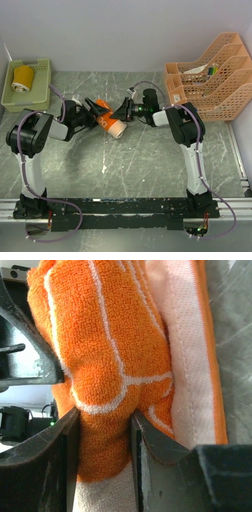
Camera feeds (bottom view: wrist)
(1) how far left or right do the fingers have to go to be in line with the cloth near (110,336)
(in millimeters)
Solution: right 2
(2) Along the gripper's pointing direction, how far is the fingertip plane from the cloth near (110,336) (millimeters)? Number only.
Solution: 21
